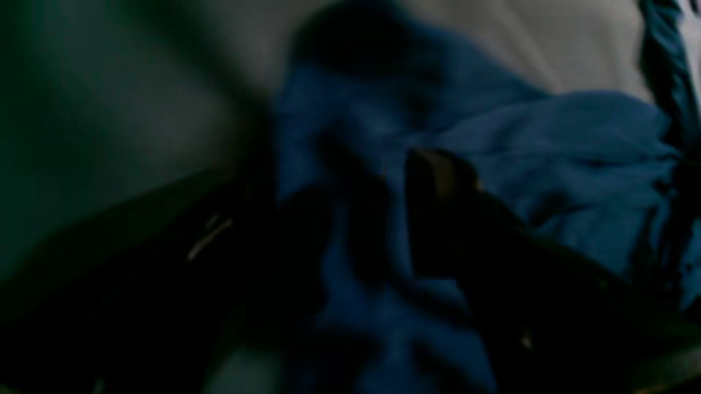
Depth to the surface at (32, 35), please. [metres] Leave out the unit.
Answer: 0.078
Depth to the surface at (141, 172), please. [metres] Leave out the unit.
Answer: 0.092
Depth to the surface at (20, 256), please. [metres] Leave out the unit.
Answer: 0.081
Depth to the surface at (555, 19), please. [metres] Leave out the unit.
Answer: 0.196
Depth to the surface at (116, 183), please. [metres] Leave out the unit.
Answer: 0.090
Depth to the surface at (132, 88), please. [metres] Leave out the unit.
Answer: 0.089
